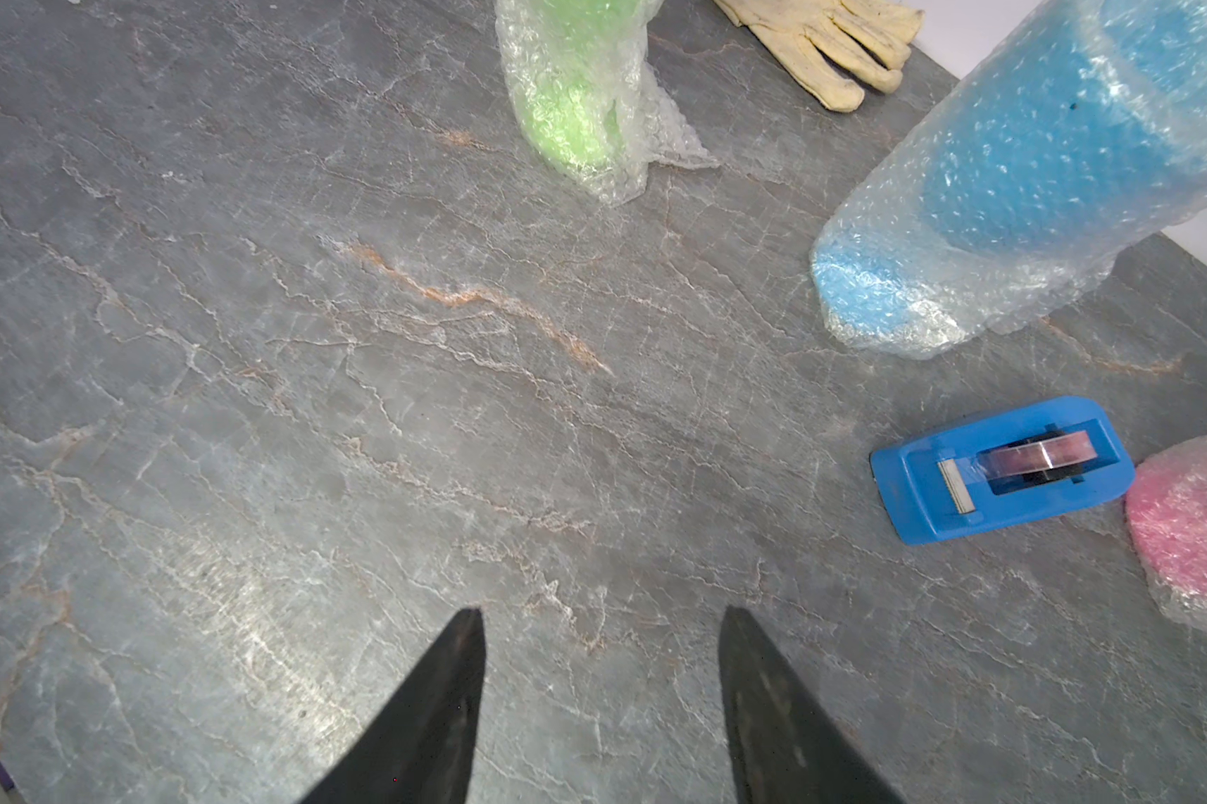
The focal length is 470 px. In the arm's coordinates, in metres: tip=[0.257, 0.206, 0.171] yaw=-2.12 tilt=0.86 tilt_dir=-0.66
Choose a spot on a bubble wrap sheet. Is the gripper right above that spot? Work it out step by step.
Bubble wrap sheet: pixel (596, 113)
Spot straight below the gripper: (559, 602)
Error right in the image: about 0.007 m
Error up in the image: about 0.245 m
Image right, in the arm's axes = (cos(yaw), sin(yaw)) = (cos(-2.12), sin(-2.12)) = (-0.522, -0.853)
Image up, in the arm's axes = (-sin(yaw), cos(yaw)) = (0.853, -0.522)
Move = error right * image right + error up * image up = 0.007 * (-0.522, -0.853) + 0.245 * (0.853, -0.522) = (0.205, -0.134) m
Target = tip + move = (0.257, 0.206) + (0.205, -0.134) = (0.462, 0.072) m
Distance to move = sqrt(0.205^2 + (-0.134)^2) = 0.245 m
Lined up (within 0.02 m)? 0.245 >= 0.02, so no
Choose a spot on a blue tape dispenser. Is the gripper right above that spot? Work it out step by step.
Blue tape dispenser: pixel (1019, 465)
Spot straight below the gripper: (559, 602)
Error right in the image: about 0.236 m
Error up in the image: about 0.065 m
Image right, in the arm's axes = (cos(yaw), sin(yaw)) = (cos(-2.12), sin(-2.12)) = (-0.522, -0.853)
Image up, in the arm's axes = (-sin(yaw), cos(yaw)) = (0.853, -0.522)
Move = error right * image right + error up * image up = 0.236 * (-0.522, -0.853) + 0.065 * (0.853, -0.522) = (-0.068, -0.235) m
Target = tip + move = (0.257, 0.206) + (-0.068, -0.235) = (0.189, -0.029) m
Distance to move = sqrt((-0.068)^2 + (-0.235)^2) = 0.245 m
Lined up (within 0.02 m)? 0.245 >= 0.02, so no
